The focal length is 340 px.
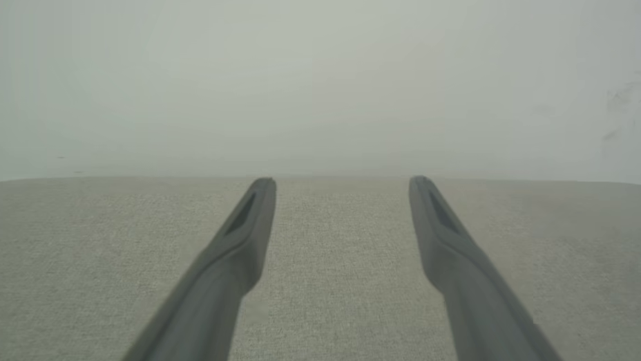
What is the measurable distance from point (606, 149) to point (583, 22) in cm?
31.4

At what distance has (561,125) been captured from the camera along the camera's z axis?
66.9 cm

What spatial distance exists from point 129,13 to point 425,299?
1.879 ft

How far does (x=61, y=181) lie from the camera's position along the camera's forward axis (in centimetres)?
44.9

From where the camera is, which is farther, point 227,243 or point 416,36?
point 416,36

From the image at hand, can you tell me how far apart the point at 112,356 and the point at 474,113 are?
2.130ft

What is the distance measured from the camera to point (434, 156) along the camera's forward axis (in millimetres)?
682

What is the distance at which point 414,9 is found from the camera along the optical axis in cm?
53.9

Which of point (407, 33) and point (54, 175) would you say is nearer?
point (407, 33)

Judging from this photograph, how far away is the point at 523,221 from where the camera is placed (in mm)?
381

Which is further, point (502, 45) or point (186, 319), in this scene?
point (502, 45)

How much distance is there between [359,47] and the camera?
1.859 ft

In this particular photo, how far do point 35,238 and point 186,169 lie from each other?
1.098 ft

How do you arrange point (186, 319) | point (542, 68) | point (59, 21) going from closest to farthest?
1. point (186, 319)
2. point (59, 21)
3. point (542, 68)

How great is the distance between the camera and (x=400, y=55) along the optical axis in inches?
22.72

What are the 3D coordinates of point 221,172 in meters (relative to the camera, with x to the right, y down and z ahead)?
(-0.185, -0.016, 0.665)

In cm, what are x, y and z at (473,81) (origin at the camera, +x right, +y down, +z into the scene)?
(29.0, -18.8, 60.8)

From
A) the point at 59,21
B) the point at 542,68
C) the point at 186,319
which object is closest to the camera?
the point at 186,319

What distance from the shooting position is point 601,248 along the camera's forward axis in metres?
0.341

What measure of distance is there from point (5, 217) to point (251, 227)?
1.333 ft

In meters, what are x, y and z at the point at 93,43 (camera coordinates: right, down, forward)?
(-0.353, -0.215, 0.546)

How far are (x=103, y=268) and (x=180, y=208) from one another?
0.100 meters

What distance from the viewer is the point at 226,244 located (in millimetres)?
83
